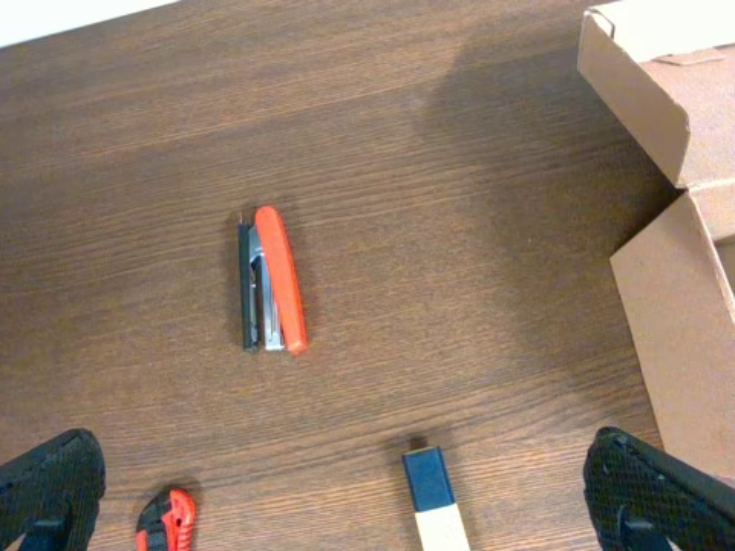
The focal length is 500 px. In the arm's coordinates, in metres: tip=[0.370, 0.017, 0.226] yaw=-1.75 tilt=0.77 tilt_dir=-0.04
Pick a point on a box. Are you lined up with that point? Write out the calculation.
Box: pixel (709, 71)
Spot straight below the gripper: (397, 440)
Offset right in the picture ≈ 0.188 m
Offset up in the picture ≈ 0.204 m
Picture right, in the arm's axes = (cos(yaw), sin(yaw)) = (cos(-1.75), sin(-1.75)) = (-0.178, -0.984)
Picture up, in the arm's axes = (-sin(yaw), cos(yaw)) = (0.984, -0.178)
Move = offset right * picture right + offset up * picture up = 0.188 * (-0.178, -0.984) + 0.204 * (0.984, -0.178) = (0.167, -0.221) m
Target = tip + move = (0.370, 0.017) + (0.167, -0.221) = (0.537, -0.204) m
Length of the move = sqrt(0.167^2 + (-0.221)^2) = 0.277 m
Lined up (within 0.02 m)? 0.277 >= 0.02, so no
